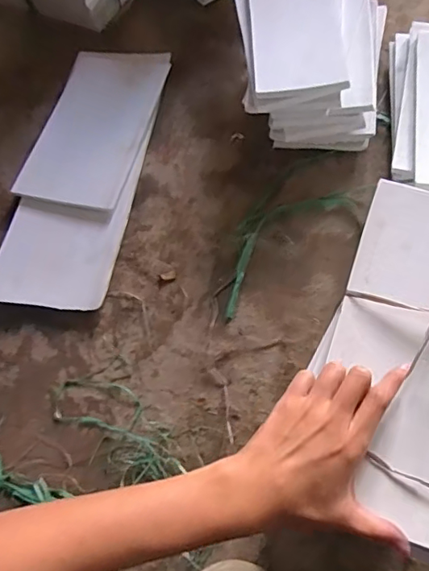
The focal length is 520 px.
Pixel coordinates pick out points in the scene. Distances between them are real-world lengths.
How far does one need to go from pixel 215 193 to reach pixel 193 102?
0.645ft

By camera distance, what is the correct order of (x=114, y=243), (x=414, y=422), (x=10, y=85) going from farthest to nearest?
(x=10, y=85) → (x=114, y=243) → (x=414, y=422)

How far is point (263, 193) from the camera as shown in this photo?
76.8 cm

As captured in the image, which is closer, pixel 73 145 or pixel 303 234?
pixel 303 234

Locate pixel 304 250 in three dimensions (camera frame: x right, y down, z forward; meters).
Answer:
(0.128, -0.050, 0.716)

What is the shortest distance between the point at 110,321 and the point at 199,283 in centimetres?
13.1

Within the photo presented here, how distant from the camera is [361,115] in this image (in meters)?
0.718

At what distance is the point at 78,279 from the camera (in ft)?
2.474

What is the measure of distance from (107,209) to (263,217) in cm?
23.1

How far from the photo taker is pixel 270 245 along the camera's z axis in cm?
72.6

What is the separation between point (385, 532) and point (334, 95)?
0.547 meters

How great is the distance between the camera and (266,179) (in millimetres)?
781

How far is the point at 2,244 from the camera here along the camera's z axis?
0.797 metres

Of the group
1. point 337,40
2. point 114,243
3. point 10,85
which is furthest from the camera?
point 10,85

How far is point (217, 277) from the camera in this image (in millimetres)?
730

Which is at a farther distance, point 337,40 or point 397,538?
point 337,40

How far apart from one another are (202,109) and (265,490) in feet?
2.234

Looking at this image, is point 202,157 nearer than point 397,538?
No

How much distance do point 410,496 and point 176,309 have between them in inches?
16.68

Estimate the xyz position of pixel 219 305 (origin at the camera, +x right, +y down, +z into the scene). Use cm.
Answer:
(1.0, 2.7, 71.0)

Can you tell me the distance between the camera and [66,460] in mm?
671

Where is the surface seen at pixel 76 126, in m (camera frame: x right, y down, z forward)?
(-0.213, -0.253, 0.846)

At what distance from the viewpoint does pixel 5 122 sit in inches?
35.89
